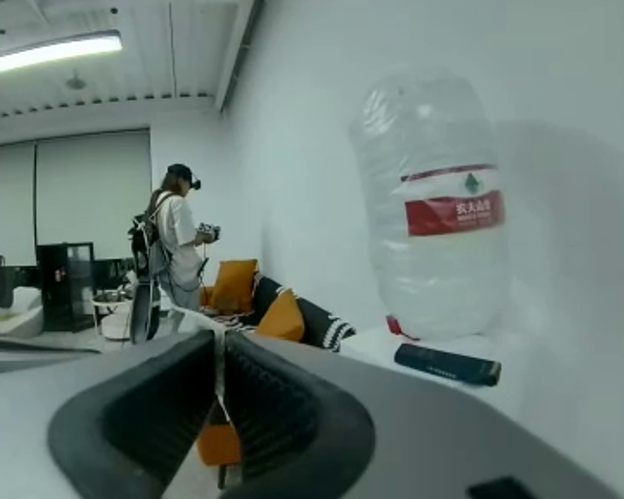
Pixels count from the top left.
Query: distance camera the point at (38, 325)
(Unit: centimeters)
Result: 187.6 centimeters
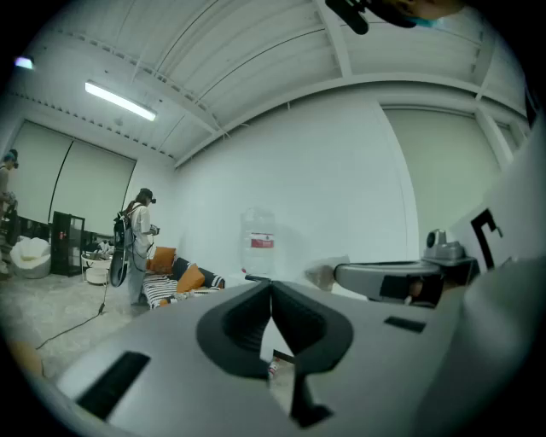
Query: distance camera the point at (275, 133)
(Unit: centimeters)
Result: 135.2 centimeters
